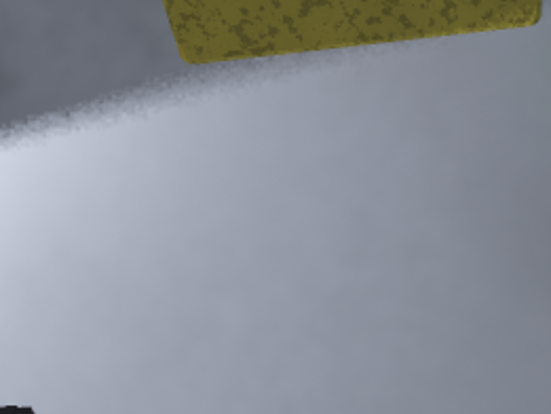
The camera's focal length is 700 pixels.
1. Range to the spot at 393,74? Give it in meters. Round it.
0.23 m.
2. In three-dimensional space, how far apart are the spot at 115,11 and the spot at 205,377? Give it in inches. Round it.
7 in.
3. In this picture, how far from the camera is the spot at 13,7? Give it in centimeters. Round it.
24 cm.
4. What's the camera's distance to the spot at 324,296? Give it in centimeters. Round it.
29 cm.
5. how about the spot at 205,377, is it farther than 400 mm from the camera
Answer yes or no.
No.
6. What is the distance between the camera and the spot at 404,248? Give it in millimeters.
275 mm.
